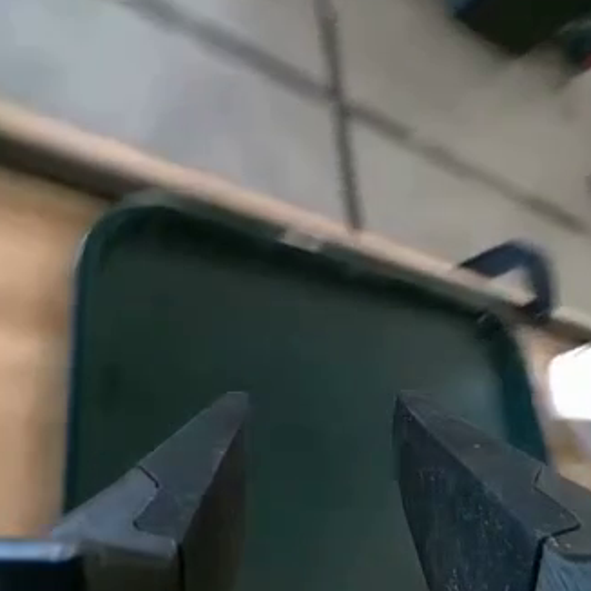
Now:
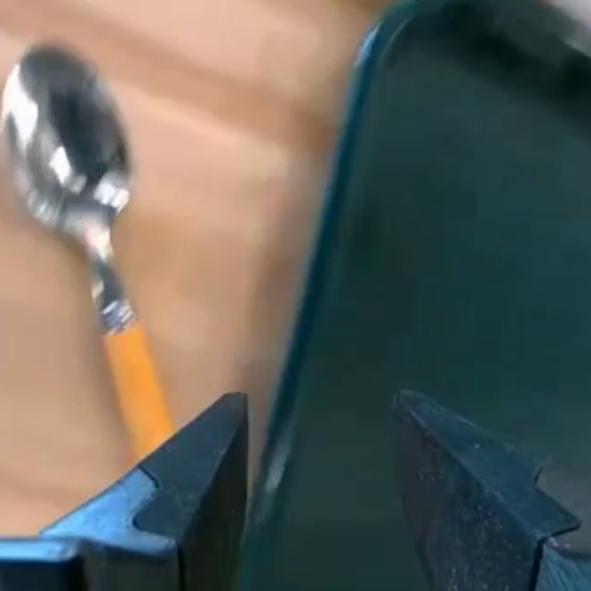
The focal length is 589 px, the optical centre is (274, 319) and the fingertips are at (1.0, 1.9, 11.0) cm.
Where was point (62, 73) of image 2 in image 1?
out of view
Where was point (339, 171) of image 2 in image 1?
[76, 339]
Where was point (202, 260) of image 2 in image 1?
out of view
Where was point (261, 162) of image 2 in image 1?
[16, 353]
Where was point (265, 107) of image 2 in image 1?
[12, 310]
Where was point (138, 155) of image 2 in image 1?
out of view
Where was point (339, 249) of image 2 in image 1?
[90, 402]
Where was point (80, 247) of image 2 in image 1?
out of view
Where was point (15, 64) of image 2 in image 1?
out of view
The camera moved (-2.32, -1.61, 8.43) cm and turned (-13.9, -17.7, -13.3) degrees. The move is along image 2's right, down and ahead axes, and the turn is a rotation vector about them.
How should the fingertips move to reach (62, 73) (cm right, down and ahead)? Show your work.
Same point in image 1: out of view, so can't triangulate
Estimated depth ~ 20.2 cm
Right of the camera = (x - centre x) * depth / focal length = (62 - 274) * 20.2 / 589 = -7.3 cm
Down from the camera = (y - centre y) * depth / focal length = (73 - 319) * 20.2 / 589 = -8.4 cm
Offset = (right, down, depth) - fingertips = (-7.3, -8.4, 20.2) - (1.0, 1.9, 11.0) = (-8.3, -10.3, 9.2) cm
If I closed now, would that point be between the fingertips? no
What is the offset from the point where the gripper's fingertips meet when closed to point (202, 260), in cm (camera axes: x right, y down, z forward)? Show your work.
Same point in image 1: out of view, so can't triangulate
Estimated depth ~ 22.7 cm
Right of the camera = (x - centre x) * depth / focal length = (202 - 274) * 22.7 / 589 = -2.8 cm
Down from the camera = (y - centre y) * depth / focal length = (260 - 319) * 22.7 / 589 = -2.3 cm
Offset = (right, down, depth) - fingertips = (-2.8, -2.3, 22.7) - (1.0, 1.9, 11.0) = (-3.8, -4.2, 11.7) cm
If I closed now, would that point be between the fingertips? no
